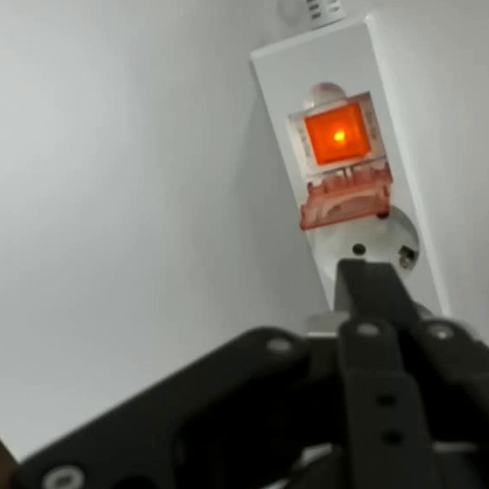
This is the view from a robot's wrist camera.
Operator: What's the minimum gripper opening that fits around the orange switch in cm? Answer in JSON.
Robot: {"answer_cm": 2.1}
Operator: Along the viewing direction, how far away is the orange switch in cm? Answer in JSON.
Robot: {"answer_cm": 23.6}
